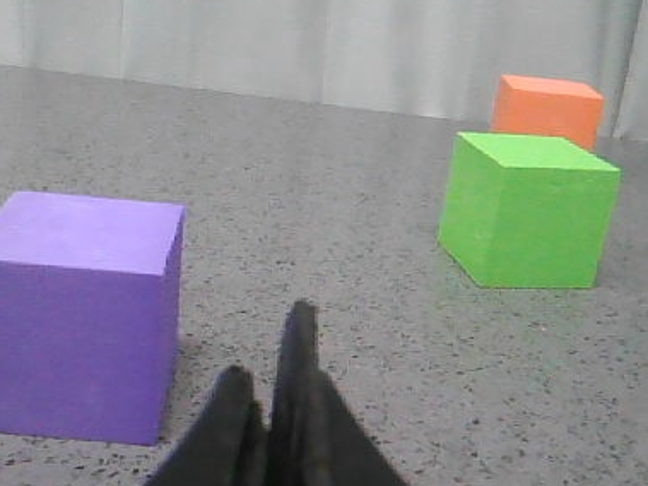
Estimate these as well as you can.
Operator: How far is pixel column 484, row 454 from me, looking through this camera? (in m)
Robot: ~0.28 metres
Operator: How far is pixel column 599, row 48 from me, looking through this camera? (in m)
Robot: ~0.73 metres
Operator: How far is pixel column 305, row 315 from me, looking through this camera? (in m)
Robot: ~0.13 metres
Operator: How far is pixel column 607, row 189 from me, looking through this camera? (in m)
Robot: ~0.40 metres
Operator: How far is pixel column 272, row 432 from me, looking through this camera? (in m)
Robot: ~0.12 metres
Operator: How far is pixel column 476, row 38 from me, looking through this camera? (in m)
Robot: ~0.73 metres
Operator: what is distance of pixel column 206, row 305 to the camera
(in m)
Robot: ~0.36 metres
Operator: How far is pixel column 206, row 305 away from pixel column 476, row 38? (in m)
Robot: ~0.46 metres
